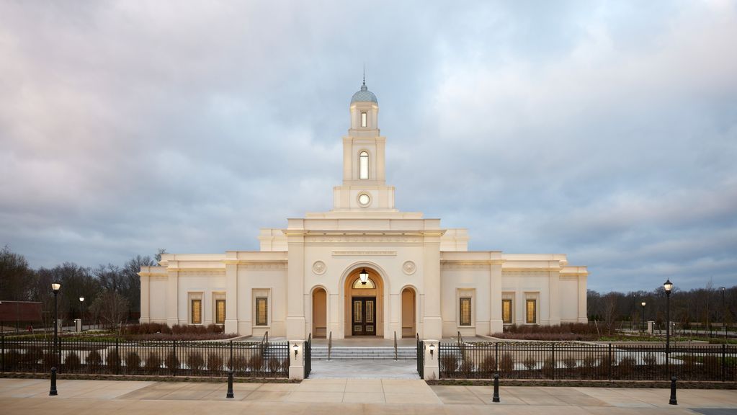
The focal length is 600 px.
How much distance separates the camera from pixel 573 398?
1808cm

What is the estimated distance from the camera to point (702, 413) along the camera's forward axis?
53.0ft

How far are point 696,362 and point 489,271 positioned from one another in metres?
17.3

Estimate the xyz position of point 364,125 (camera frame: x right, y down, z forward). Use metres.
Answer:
(-0.25, -5.63, 41.16)

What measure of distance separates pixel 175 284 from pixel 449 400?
28.2 m

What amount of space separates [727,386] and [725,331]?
34236 mm

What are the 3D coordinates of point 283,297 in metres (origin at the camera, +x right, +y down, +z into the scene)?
(-5.53, 5.83, 38.88)

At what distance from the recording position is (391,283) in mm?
36000

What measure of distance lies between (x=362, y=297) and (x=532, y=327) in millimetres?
11418

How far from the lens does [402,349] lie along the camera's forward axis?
29.3m

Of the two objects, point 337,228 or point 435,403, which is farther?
point 337,228

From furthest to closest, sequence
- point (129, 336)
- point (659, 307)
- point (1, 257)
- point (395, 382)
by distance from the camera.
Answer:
point (659, 307)
point (1, 257)
point (129, 336)
point (395, 382)

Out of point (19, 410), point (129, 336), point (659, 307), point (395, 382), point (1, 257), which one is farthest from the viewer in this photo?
point (659, 307)

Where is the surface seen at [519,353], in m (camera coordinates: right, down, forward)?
(6.07, 5.85, 23.98)

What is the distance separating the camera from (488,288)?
39.1 meters

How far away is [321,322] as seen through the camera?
38406 mm

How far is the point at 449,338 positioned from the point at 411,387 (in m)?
18.1

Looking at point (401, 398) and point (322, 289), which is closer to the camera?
point (401, 398)

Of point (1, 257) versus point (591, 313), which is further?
point (591, 313)

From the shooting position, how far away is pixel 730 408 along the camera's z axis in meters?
16.8

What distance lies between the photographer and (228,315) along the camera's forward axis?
3869cm

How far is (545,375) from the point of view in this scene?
21.5 meters

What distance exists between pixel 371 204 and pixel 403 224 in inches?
163
